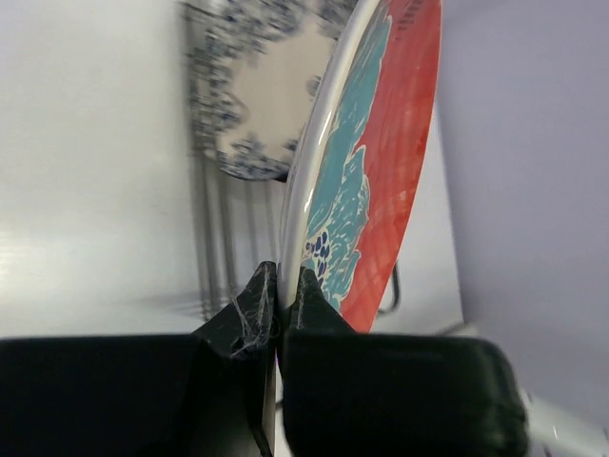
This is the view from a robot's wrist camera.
(1) In this image, which is closer: the spot at pixel 400,220 or the spot at pixel 429,320?
Solution: spot at pixel 400,220
(2) From where this photo was taken, how far away is the spot at pixel 427,49 in millimetres? Leave out the unit.
Solution: 208
(3) Roughly how much farther back than the spot at pixel 117,149 is the spot at pixel 572,186 in millimetres? Leave out the unit.
Solution: 347
(4) Compute the depth of the spot at pixel 542,198 in camera coordinates. (Unit: millimetres) Leave out the unit.
Solution: 758
(5) How much is the distance from the spot at pixel 427,49 to the spot at pixel 429,320 in millimetres? Leave out the unit.
Solution: 638
(6) Say the depth of the spot at pixel 205,313. (Unit: millimetres) Leave out the unit.
Solution: 419
